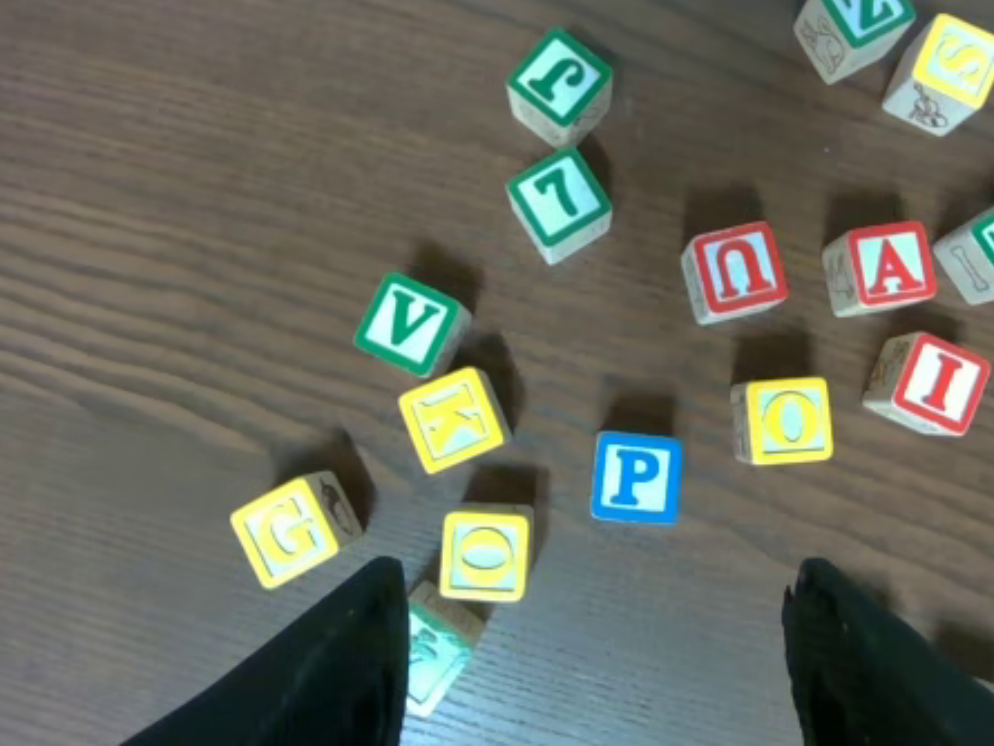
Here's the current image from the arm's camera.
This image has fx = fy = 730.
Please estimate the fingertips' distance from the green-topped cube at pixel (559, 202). My estimate: 19.2 cm.
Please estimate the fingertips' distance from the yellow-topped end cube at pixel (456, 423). My estimate: 16.9 cm.
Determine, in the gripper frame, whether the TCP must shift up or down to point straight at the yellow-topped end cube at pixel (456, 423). Move down.
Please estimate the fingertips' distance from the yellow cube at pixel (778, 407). My estimate: 17.9 cm.
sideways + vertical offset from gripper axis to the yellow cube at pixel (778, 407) It's 6.7 cm right and 6.3 cm down in the gripper's frame.
